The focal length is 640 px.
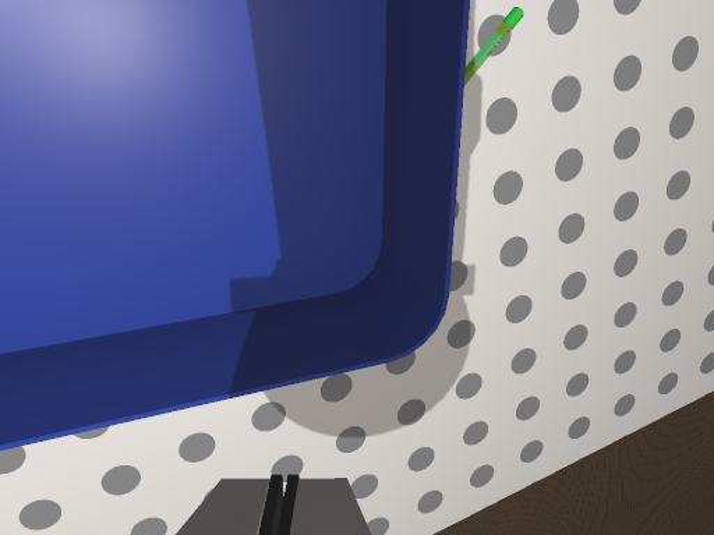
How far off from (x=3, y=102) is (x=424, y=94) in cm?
21.4

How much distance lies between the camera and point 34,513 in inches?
16.40

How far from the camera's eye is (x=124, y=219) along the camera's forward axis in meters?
0.361

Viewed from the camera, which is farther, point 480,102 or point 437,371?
point 437,371

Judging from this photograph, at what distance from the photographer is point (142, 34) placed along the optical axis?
0.327 meters

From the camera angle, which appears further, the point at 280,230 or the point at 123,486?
the point at 123,486

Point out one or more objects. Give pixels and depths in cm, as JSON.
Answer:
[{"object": "bin", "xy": [218, 198], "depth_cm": 37.7}, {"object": "pencil", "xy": [492, 42], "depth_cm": 39.9}]

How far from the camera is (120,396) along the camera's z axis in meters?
0.328

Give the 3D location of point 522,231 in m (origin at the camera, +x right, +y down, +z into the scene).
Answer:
(0.124, -0.027, 0.479)

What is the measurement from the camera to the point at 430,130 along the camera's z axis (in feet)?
1.129

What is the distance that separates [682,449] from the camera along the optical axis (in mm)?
1814

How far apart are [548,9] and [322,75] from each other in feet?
0.527

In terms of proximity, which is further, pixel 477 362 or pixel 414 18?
pixel 477 362

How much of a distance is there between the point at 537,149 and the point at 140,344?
29.8 centimetres

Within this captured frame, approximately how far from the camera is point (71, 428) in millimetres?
305

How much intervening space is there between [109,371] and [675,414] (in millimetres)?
1742

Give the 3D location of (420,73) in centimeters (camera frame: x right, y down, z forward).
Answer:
(3.4, -10.5, 34.4)

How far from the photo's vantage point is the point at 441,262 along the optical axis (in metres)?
0.356
